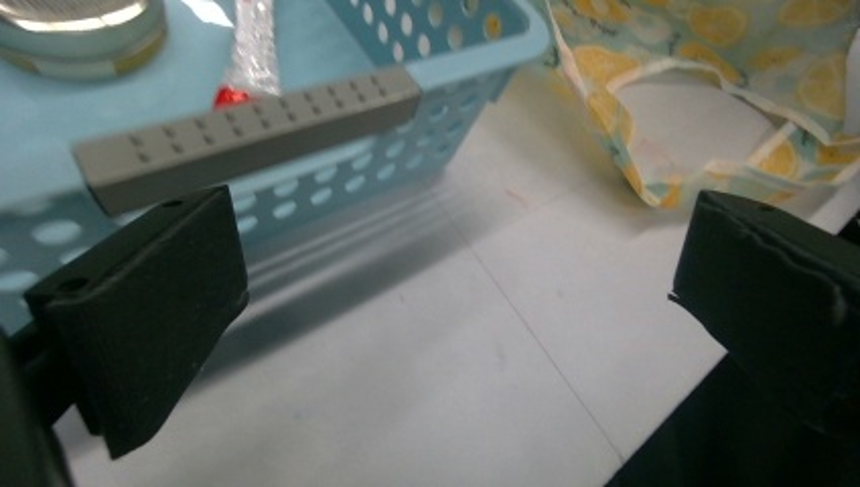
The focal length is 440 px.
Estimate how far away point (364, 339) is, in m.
0.170
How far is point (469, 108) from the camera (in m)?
0.174
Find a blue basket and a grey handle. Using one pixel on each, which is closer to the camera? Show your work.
Blue basket: pixel (487, 61), depth ~ 13.8 cm
Grey handle: pixel (248, 130), depth ~ 9.9 cm
Depths: 9.9 < 13.8
Closer to the camera: grey handle
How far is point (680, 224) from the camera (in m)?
0.251
